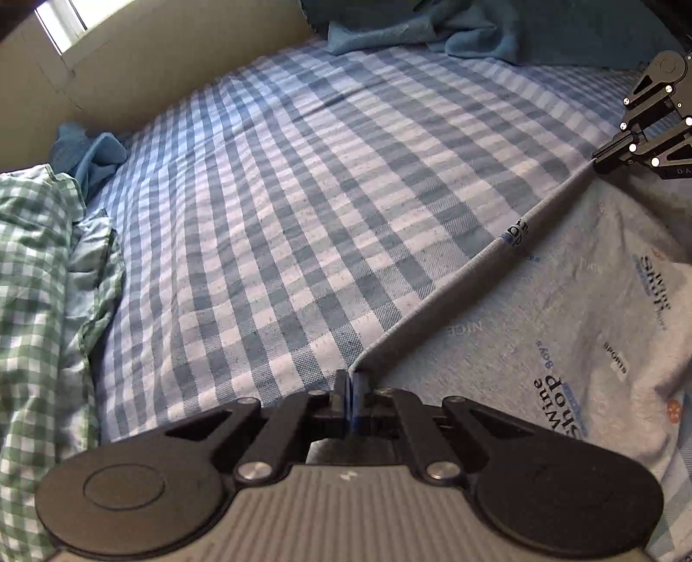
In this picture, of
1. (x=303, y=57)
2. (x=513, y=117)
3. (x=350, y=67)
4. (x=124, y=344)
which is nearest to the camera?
(x=124, y=344)

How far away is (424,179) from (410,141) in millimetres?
61

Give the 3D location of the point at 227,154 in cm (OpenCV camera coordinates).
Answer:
(-15.1, -17.9, 34.9)

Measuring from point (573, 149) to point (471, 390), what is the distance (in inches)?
10.99

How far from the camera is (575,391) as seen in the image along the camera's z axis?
14.2cm

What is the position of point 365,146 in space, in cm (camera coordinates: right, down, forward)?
(1.6, -15.3, 29.6)

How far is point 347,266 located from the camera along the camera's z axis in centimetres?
23.3

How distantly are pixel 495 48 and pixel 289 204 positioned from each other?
0.428m

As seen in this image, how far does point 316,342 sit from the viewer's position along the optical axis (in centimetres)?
21.1

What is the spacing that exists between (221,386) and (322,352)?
0.256ft

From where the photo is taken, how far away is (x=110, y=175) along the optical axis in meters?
0.445

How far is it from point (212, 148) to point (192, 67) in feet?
1.118

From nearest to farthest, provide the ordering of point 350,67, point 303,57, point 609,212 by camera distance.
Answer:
point 609,212 < point 350,67 < point 303,57

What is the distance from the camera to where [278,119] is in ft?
1.190

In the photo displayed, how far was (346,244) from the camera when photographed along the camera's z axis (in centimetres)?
24.3

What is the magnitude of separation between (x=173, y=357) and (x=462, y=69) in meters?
0.496

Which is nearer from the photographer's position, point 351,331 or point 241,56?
point 351,331

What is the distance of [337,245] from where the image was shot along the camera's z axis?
244 mm

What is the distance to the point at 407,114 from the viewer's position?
0.312 meters

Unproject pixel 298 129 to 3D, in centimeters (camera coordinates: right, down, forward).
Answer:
(-6.0, -20.1, 34.0)

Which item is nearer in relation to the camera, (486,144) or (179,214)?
(486,144)

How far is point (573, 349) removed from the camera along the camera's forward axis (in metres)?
0.151

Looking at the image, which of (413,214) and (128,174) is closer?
(413,214)
